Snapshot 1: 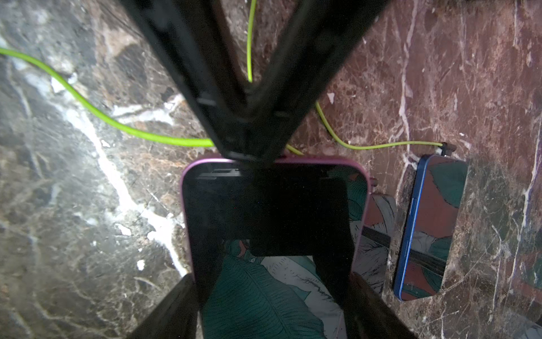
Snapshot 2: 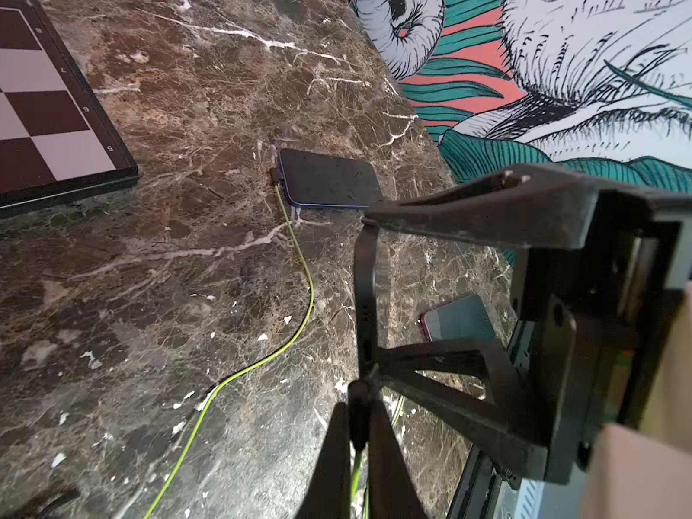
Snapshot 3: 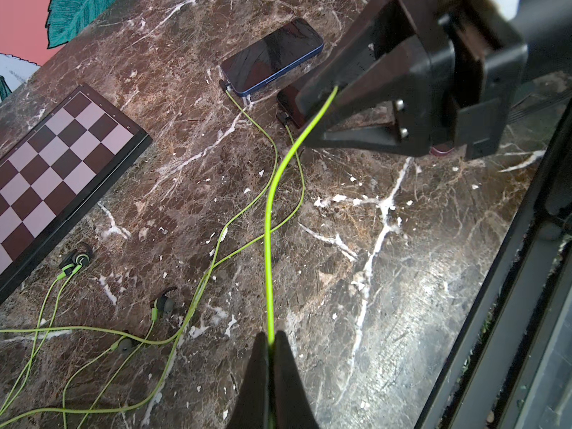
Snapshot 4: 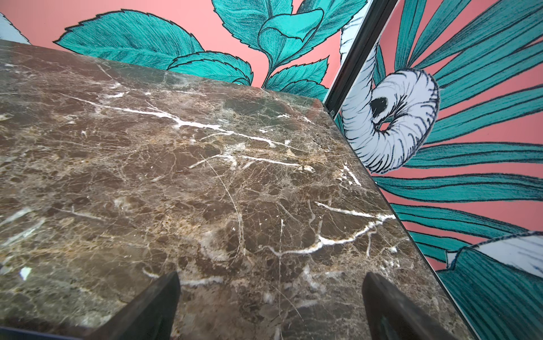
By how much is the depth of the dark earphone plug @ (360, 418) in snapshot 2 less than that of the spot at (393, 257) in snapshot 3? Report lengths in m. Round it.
0.18
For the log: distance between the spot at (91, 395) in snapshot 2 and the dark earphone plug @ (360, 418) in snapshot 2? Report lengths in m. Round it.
0.20
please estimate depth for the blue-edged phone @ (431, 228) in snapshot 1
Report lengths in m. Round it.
0.20
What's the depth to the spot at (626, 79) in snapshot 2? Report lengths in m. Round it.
0.42
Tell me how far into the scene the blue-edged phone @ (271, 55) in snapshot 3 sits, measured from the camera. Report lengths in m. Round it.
0.35
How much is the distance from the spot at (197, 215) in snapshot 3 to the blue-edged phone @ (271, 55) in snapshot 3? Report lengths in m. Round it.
0.25
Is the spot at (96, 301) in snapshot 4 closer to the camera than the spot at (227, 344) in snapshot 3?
Yep.
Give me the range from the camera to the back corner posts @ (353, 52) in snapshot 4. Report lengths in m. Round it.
0.42
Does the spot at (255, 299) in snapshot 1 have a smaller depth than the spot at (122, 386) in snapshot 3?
Yep.
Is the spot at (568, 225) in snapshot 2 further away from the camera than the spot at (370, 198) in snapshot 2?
Nope.
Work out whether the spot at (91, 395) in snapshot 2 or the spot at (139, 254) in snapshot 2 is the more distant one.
spot at (139, 254) in snapshot 2
